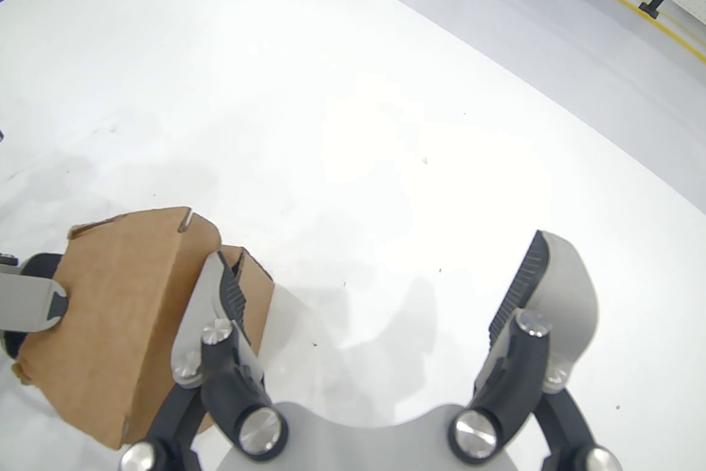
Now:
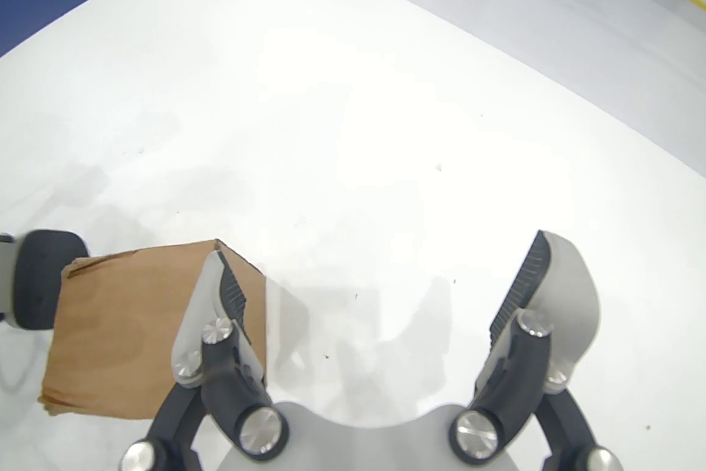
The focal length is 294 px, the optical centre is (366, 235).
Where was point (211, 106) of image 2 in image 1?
[188, 90]
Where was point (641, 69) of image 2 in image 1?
[601, 85]
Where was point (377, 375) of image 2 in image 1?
[361, 372]
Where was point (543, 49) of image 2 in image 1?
[513, 60]
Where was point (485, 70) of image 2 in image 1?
[467, 74]
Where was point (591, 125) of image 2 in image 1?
[563, 132]
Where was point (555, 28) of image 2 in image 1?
[524, 41]
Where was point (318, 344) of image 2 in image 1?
[301, 341]
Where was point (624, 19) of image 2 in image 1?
[587, 36]
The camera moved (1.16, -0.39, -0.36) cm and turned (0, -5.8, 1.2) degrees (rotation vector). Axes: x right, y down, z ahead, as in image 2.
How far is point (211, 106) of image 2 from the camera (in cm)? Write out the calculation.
In image 1: (188, 90)
Lens distortion: too large to triangulate
Estimated depth: about 28.9 cm
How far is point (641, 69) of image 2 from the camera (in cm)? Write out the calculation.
In image 1: (601, 85)
Lens distortion: too large to triangulate
Estimated depth: about 131.6 cm
